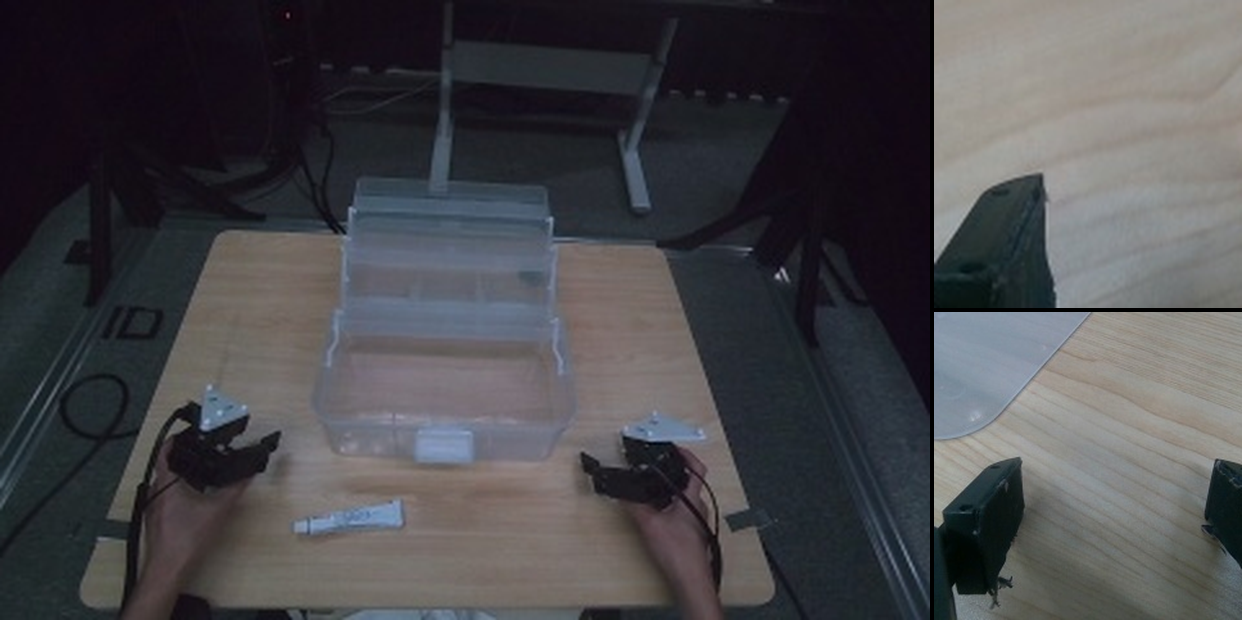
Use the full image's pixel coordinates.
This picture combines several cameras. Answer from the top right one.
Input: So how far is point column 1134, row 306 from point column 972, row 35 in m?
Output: 0.10 metres
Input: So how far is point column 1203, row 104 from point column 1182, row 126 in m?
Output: 0.01 metres
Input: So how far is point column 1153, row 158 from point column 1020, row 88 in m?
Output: 0.04 metres
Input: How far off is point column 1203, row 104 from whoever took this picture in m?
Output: 0.15 metres
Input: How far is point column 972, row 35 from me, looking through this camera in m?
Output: 0.17 metres
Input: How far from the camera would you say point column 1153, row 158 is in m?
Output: 0.15 metres
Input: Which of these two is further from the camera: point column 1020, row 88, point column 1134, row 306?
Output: point column 1020, row 88
